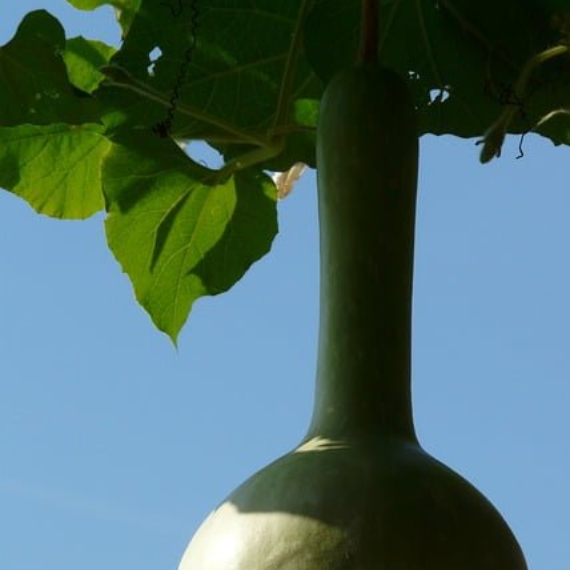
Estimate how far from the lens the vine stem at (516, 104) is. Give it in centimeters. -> ~125.2 cm
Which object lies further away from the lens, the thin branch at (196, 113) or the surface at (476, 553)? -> the thin branch at (196, 113)
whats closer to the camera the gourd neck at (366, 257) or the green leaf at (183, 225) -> the gourd neck
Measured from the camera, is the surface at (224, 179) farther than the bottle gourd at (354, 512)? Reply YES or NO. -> YES
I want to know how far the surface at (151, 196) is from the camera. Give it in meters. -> ~1.351 m
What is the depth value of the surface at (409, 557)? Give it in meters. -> ~1.014 m
